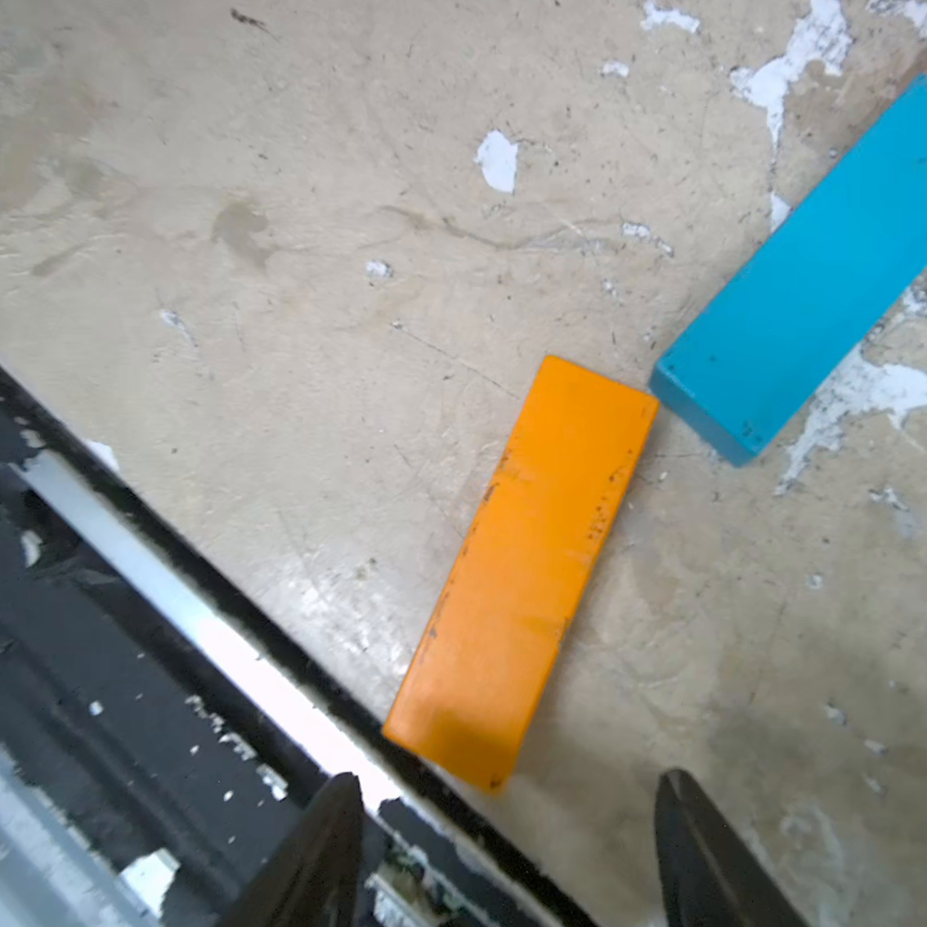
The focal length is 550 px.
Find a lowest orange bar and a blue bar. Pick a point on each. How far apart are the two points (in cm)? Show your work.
Lowest orange bar: pixel (523, 567), depth: about 12.0 cm
Blue bar: pixel (839, 265), depth: about 12.2 cm
Difference across the image: about 9.3 cm
Depth difference = 12.2 - 12.0 = 0.2 cm
Straight-line distance = sqrt(difference across the image^2 + depth difference^2) = sqrt(9.3^2 + 0.2^2) = 9.3 cm
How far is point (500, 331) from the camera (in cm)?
14.4
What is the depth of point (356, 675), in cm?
13.6
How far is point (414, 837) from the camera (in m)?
0.13
